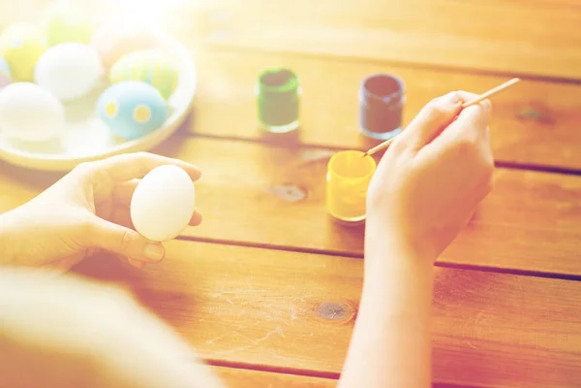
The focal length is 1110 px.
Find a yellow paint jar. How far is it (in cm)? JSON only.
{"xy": [349, 184], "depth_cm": 81.4}
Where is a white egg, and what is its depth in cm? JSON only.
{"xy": [163, 203], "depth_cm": 77.0}
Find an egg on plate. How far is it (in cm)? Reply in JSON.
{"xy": [132, 109], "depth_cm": 87.3}
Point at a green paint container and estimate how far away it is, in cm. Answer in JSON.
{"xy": [278, 100], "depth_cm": 89.1}
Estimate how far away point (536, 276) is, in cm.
79.8
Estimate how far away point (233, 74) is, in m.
0.967
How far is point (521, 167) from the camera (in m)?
0.874
